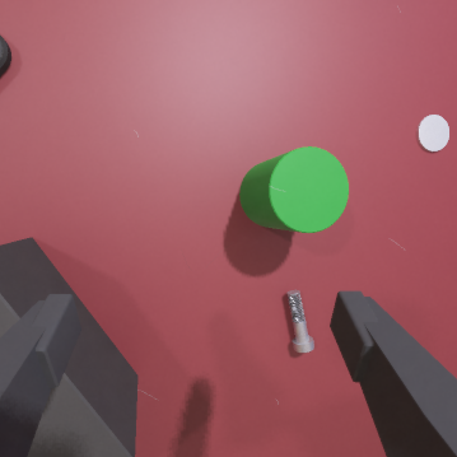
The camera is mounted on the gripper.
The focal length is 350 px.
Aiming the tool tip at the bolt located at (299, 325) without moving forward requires 55mm right and 83mm down.
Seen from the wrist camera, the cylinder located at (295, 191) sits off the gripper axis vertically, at 5mm up.
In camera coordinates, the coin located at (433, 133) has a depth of 223mm.
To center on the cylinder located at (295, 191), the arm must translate right.
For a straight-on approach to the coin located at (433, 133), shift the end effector 148mm right and 10mm up.
